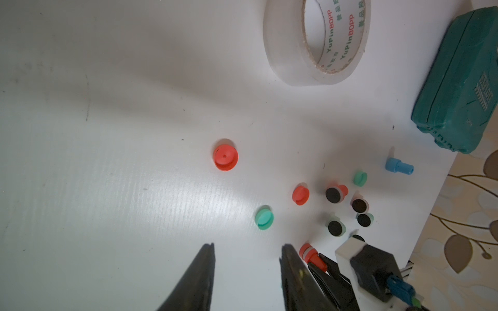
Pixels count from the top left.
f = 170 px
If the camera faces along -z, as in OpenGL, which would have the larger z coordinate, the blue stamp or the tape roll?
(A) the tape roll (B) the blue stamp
(A) the tape roll
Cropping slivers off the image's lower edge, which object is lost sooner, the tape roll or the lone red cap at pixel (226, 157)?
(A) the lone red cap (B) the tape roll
(A) the lone red cap
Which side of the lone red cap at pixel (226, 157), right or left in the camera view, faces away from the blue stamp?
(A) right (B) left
(B) left
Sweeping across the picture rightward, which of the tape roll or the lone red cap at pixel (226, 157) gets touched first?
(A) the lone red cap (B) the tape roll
(A) the lone red cap
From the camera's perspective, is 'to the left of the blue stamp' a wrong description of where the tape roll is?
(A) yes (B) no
(B) no
